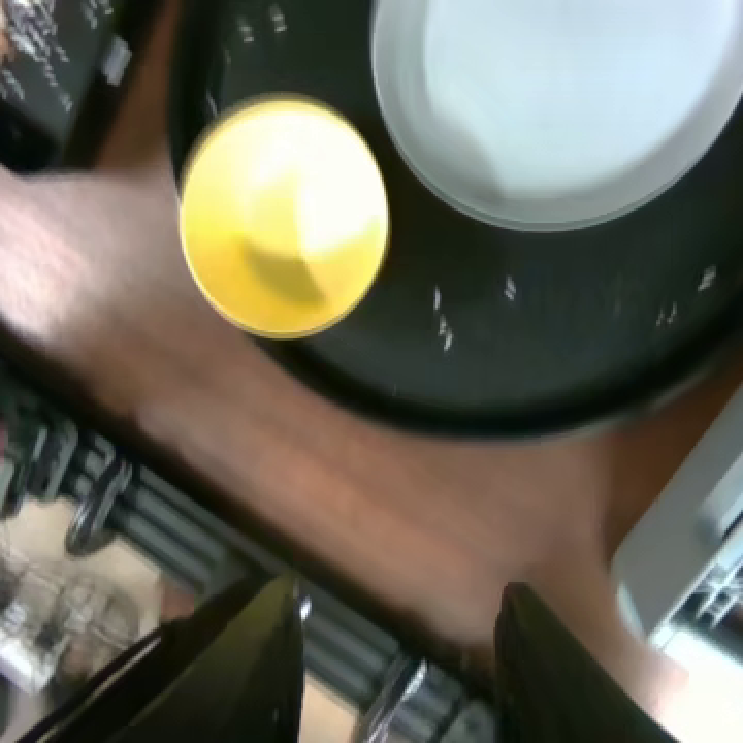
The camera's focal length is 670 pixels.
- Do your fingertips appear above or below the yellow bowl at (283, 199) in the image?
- below
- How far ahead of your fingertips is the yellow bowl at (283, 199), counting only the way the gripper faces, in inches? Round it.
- 13 in
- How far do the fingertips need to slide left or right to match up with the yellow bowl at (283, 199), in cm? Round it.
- left: 6 cm
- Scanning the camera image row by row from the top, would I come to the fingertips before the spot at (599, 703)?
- yes
